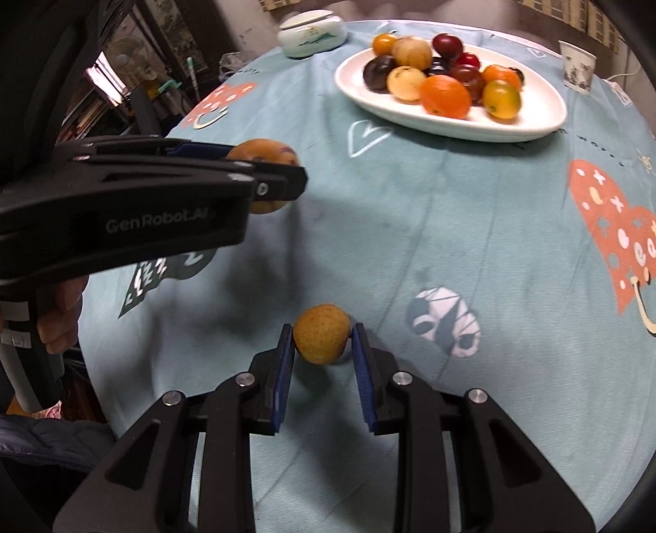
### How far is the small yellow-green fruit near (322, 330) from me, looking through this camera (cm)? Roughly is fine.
11 cm

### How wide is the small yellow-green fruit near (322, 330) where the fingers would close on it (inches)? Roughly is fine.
1 in

